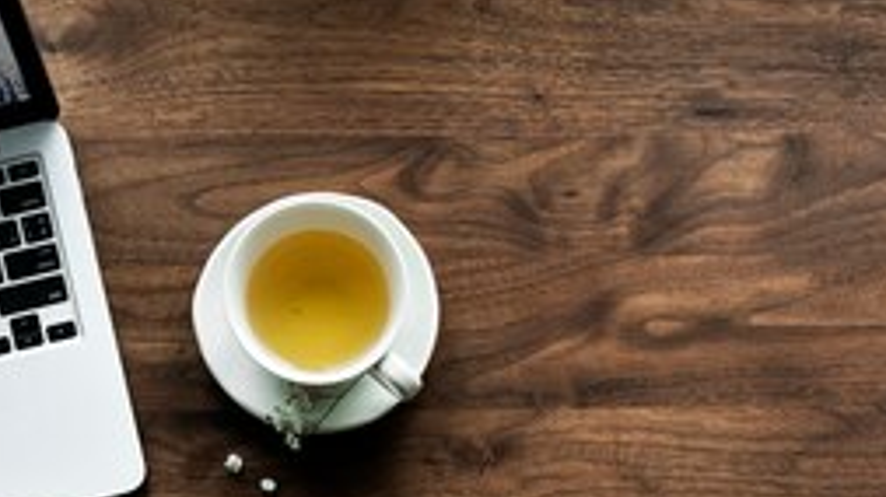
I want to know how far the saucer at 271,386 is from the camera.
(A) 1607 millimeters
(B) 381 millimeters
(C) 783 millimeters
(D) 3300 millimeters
A
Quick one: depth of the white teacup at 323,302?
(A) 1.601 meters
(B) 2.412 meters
A
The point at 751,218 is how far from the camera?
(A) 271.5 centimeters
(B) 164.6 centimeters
B
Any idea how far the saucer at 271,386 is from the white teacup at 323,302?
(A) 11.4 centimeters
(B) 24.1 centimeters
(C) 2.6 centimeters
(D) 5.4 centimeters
D
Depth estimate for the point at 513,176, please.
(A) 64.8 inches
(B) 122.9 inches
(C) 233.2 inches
A
